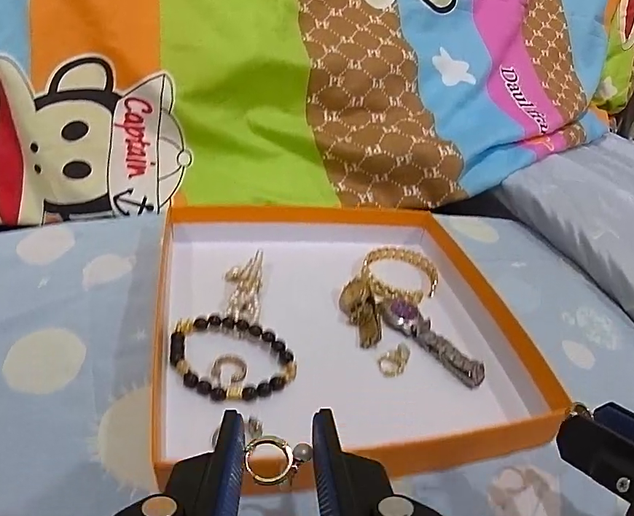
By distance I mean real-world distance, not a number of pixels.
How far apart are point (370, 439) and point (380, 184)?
12.20 inches

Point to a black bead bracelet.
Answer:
(233, 359)

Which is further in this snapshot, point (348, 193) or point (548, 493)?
point (348, 193)

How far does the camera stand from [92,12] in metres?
0.35

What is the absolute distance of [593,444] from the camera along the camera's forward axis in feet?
0.42

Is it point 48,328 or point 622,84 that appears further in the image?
point 622,84

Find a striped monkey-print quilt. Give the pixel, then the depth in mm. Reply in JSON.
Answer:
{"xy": [233, 14], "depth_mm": 410}

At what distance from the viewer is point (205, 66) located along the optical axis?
403 mm

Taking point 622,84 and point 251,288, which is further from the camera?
point 622,84

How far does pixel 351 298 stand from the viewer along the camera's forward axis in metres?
0.29

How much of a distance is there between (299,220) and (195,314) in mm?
117

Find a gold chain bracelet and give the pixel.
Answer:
(396,274)

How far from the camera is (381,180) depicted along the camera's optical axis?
465mm

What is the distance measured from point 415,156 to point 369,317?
23.0 cm

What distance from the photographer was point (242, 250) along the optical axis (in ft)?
1.07

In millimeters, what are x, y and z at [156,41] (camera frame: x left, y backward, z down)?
(151, -385, -216)

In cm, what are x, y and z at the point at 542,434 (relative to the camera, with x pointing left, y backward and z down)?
(-12.3, -20.5, 8.9)

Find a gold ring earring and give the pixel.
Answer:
(268,464)

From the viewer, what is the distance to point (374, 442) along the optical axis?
0.685ft

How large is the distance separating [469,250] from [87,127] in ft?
1.18

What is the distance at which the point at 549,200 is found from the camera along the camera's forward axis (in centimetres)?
43.2

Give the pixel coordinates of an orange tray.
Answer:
[353, 452]

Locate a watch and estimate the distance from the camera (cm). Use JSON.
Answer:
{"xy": [442, 347], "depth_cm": 26.2}
